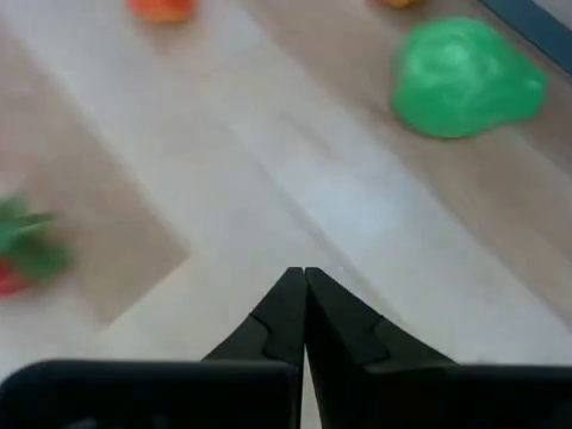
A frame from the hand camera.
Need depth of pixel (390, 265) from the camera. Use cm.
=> I'd estimate 14.9cm.
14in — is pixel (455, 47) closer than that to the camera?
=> Yep
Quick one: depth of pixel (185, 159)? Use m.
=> It's roughly 0.160m from the lens.
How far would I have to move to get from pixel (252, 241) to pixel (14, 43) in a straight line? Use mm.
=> I get 148mm.
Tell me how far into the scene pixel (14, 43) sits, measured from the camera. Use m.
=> The depth is 0.175m.
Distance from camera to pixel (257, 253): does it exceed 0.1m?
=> Yep
